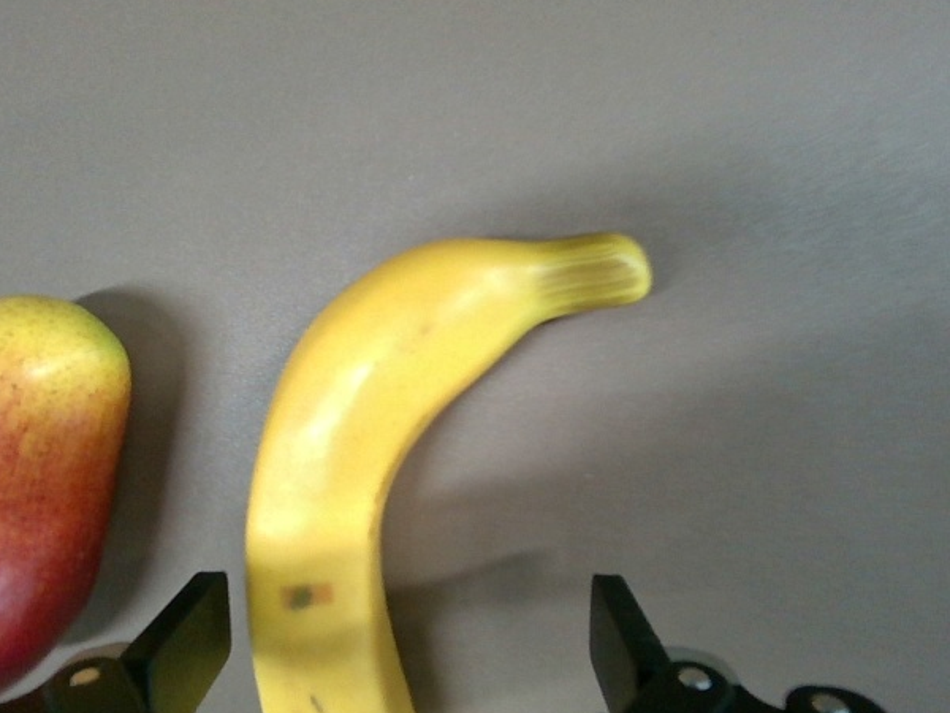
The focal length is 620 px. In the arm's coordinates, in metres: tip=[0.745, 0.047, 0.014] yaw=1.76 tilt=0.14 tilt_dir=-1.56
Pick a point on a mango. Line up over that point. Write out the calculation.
Mango: at (16, 482)
Spot straight below the gripper: (420, 586)
Offset right in the image ≈ -0.087 m
Offset up in the image ≈ 0.040 m
Image right, in the arm's axes = (cos(yaw), sin(yaw)) = (cos(1.76), sin(1.76)) = (-0.188, 0.982)
Image up, in the arm's axes = (-sin(yaw), cos(yaw)) = (-0.982, -0.188)
Move = offset right × image right + offset up × image up = -0.087 × (-0.188, 0.982) + 0.040 × (-0.982, -0.188) = (-0.023, -0.093) m
Goal = tip + move = (0.745, 0.047) + (-0.023, -0.093) = (0.722, -0.046) m
Distance to move = √((-0.023)² + (-0.093)²) = 0.096 m
Already lined up (within 0.02 m)? 0.096 ≥ 0.02, so no
